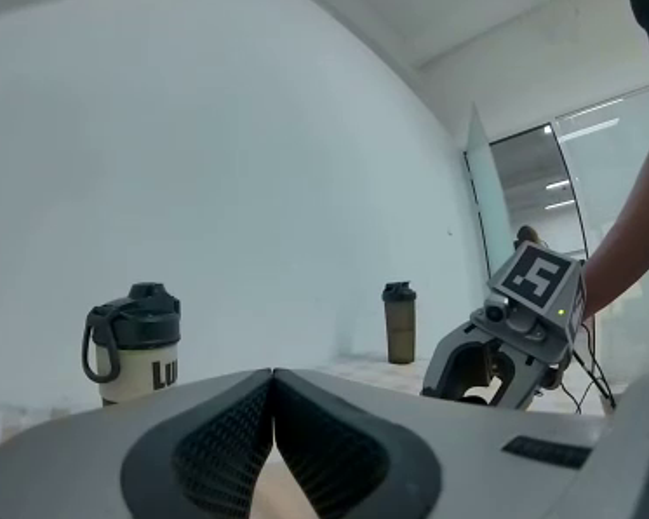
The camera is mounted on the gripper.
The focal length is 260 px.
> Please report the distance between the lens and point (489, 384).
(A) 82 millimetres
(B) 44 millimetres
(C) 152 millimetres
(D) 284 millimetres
D
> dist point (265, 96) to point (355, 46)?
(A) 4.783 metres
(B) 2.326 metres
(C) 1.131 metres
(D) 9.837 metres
C
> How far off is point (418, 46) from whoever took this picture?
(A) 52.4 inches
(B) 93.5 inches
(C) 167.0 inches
B
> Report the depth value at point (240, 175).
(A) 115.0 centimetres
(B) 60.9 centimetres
B
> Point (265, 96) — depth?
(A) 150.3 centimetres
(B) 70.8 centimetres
B
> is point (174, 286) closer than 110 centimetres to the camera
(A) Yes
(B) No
A
